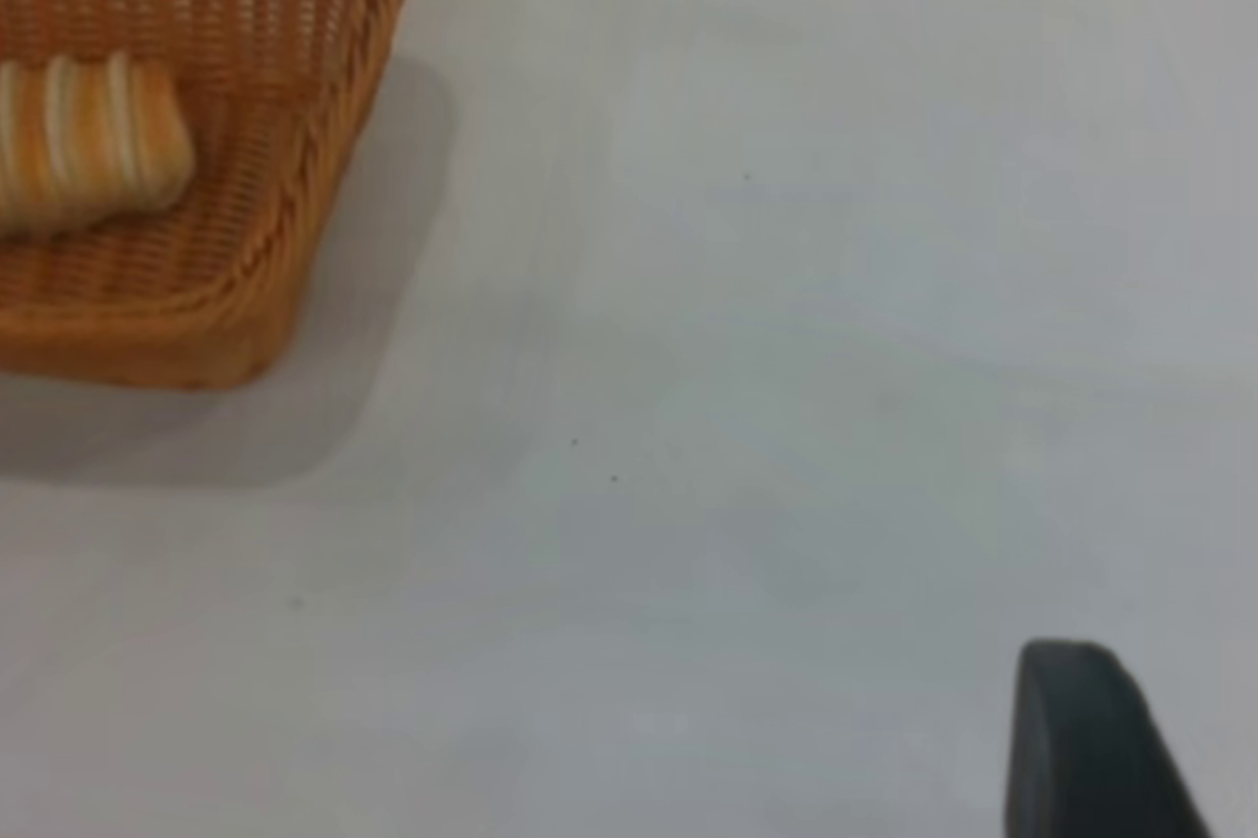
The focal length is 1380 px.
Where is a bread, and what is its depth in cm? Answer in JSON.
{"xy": [85, 144], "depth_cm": 47.3}
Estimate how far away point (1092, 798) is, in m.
0.097
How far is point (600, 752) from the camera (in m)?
0.421
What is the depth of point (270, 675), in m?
0.432
